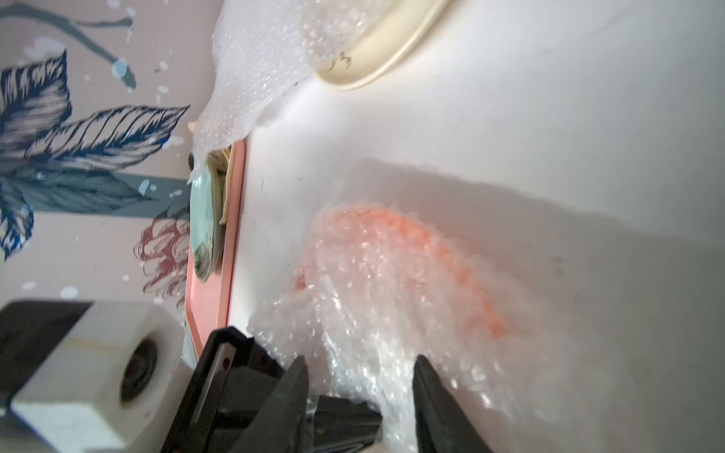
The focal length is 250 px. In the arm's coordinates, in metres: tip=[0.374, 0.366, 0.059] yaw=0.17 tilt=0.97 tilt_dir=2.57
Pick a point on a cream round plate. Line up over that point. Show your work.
Cream round plate: at (391, 38)
Going straight down, the gripper lands at: (388, 358)
Offset right in the picture ≈ -0.003 m
Offset up in the picture ≈ 0.145 m
Picture right, in the arm's axes = (cos(yaw), sin(yaw)) = (cos(0.17), sin(0.17)) = (0.986, 0.169)
Picture up, in the arm's axes = (-sin(yaw), cos(yaw)) = (-0.169, 0.986)
Move = offset right · picture right + offset up · picture up = -0.003 · (0.986, 0.169) + 0.145 · (-0.169, 0.986) = (-0.027, 0.142) m
Target = tip + move = (0.374, 0.366) + (-0.027, 0.142) = (0.347, 0.508) m
Distance to move = √((-0.027)² + 0.142²) = 0.145 m
Lined up before moving (within 0.02 m)? 0.145 ≥ 0.02, so no
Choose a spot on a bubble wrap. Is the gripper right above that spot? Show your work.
Bubble wrap: at (283, 48)
Going straight down, the gripper lands at: (388, 358)
Offset right in the picture ≈ -0.099 m
Offset up in the picture ≈ 0.191 m
Picture right, in the arm's axes = (cos(yaw), sin(yaw)) = (cos(0.17), sin(0.17)) = (0.986, 0.169)
Picture up, in the arm's axes = (-sin(yaw), cos(yaw)) = (-0.169, 0.986)
Move = offset right · picture right + offset up · picture up = -0.099 · (0.986, 0.169) + 0.191 · (-0.169, 0.986) = (-0.130, 0.172) m
Target = tip + move = (0.374, 0.366) + (-0.130, 0.172) = (0.244, 0.538) m
Distance to move = √((-0.130)² + 0.172²) = 0.216 m
Lined up (within 0.02 m)? 0.216 ≥ 0.02, so no
